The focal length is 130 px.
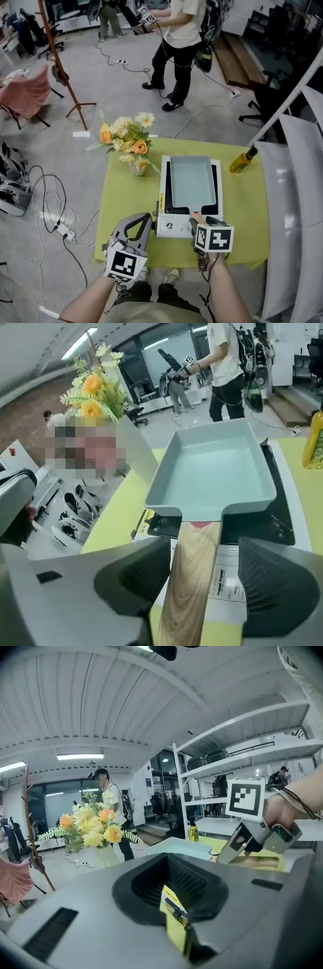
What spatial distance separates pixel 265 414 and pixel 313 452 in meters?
2.548

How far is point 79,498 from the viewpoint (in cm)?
172.7

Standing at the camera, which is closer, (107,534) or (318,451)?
(318,451)

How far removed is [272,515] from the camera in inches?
6.07

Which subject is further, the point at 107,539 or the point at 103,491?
the point at 103,491

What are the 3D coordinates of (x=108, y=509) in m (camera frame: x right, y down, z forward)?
(-0.174, 0.083, 0.447)

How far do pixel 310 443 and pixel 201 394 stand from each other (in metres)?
4.283

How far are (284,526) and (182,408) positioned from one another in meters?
3.877

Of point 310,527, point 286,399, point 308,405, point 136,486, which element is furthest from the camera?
point 286,399

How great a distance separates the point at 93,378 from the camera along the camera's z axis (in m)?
0.204

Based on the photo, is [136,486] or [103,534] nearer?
[103,534]

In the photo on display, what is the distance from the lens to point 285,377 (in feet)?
5.831

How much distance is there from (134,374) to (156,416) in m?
1.962

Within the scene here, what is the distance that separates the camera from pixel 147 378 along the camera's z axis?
4.037 m

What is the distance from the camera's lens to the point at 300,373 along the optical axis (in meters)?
1.548

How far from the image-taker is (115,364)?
0.236 metres

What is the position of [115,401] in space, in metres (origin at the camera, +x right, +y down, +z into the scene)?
(-0.104, -0.168, 0.258)

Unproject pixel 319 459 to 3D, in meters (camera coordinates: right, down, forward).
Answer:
(0.392, -0.057, 0.182)

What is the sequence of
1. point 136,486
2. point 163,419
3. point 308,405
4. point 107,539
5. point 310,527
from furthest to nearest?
1. point 163,419
2. point 308,405
3. point 136,486
4. point 107,539
5. point 310,527

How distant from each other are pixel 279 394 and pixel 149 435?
10.840 feet

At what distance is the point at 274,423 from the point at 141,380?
4.630 meters

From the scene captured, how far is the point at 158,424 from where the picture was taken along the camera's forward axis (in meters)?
3.458

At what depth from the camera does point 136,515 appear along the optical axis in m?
0.387
